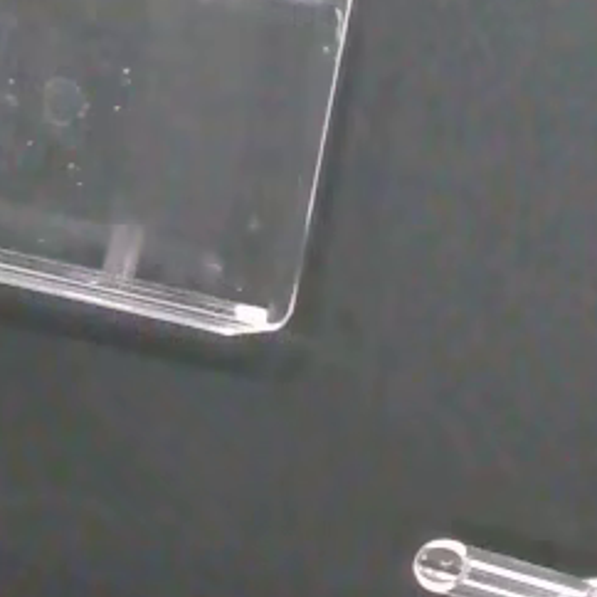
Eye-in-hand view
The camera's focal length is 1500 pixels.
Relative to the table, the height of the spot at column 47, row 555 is 0.000m.
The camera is 0.320m above the table.
